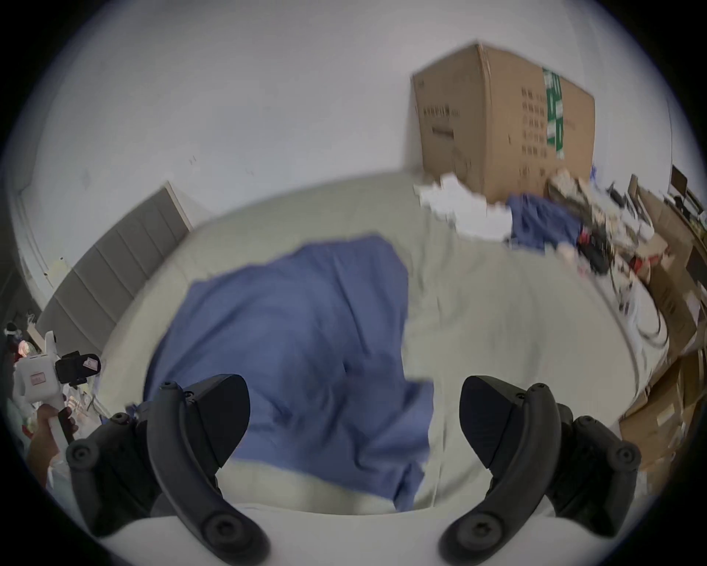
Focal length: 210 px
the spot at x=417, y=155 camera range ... 0.937 meters
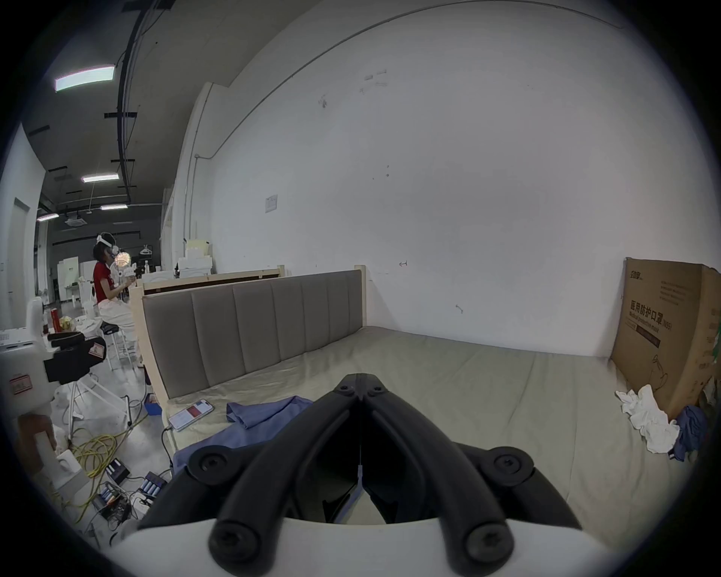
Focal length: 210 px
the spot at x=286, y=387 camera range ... 0.660 meters
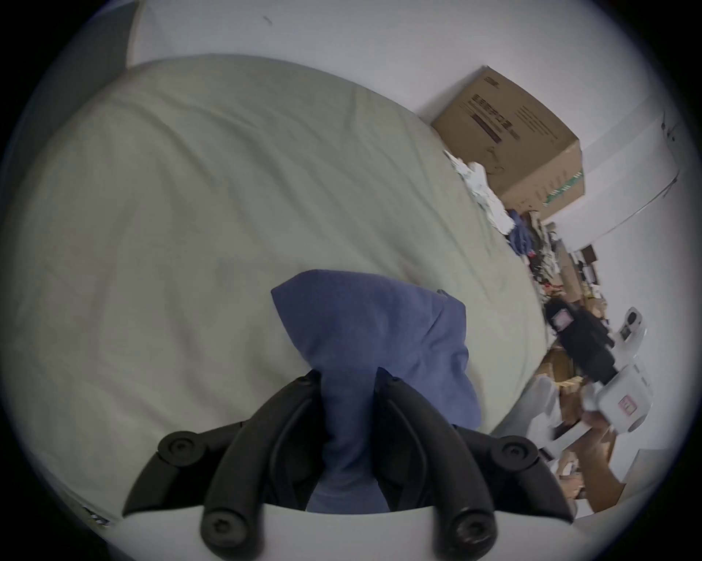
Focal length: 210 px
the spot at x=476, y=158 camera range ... 0.679 meters
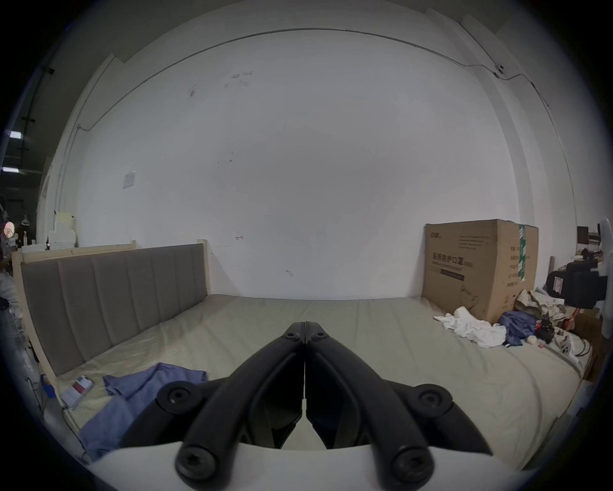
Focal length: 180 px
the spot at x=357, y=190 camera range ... 1.087 meters
